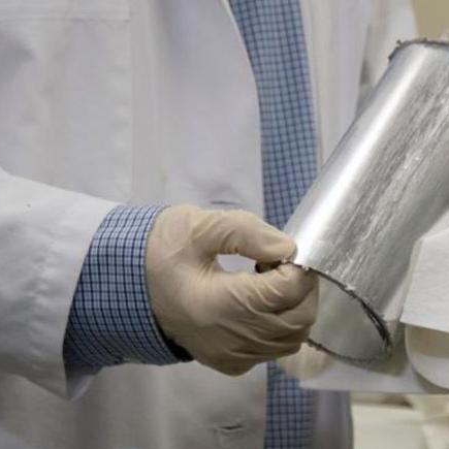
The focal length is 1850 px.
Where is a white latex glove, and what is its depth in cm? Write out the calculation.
Pixel: (224, 296)
Endpoints: (154, 224), (296, 350)
Size in pixels = √((296 - 154)² + (350 - 224)²) = 190 px
True size ≈ 11.0 cm
Distance = focal length × true size / size in pixels = 1850 × 11.0 / 190 = 107.1 cm
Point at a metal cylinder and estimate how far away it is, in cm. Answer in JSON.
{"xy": [399, 186], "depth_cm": 111.8}
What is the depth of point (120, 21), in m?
1.224
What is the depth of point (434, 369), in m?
1.162
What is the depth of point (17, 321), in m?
1.110
